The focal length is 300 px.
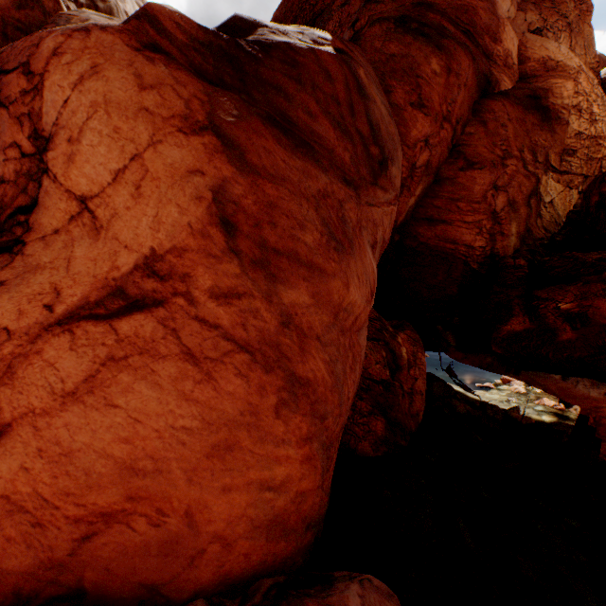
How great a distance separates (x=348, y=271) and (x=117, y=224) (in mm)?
5695

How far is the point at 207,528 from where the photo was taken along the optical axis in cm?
631

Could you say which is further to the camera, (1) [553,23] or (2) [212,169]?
(1) [553,23]

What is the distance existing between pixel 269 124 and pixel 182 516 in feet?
31.0

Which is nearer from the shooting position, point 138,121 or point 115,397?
point 115,397

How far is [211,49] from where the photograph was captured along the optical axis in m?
8.38

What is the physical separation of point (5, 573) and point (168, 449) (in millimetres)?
3386

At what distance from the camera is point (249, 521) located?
6.68 metres

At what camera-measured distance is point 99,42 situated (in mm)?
7203

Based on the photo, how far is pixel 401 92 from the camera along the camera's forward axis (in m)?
14.9

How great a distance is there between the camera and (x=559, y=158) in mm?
17969

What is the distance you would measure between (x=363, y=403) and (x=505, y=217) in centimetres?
1299

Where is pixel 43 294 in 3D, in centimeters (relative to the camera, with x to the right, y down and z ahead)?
(-521, -16, 608)

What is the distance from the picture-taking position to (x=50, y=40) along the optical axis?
7094 mm

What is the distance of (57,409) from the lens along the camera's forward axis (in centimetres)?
566

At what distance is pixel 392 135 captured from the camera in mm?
11594

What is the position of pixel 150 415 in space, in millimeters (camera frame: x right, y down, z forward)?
(-3036, 2228, 6016)

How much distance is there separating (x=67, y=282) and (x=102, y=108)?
153 inches

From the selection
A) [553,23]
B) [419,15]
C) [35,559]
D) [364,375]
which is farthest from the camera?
[553,23]

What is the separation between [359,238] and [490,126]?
13.1 m

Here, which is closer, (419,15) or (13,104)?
(13,104)

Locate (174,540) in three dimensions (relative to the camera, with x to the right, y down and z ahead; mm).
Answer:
(-2640, 4880, 6234)

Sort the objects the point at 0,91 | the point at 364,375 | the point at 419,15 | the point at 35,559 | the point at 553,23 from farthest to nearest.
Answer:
the point at 553,23 → the point at 419,15 → the point at 364,375 → the point at 0,91 → the point at 35,559
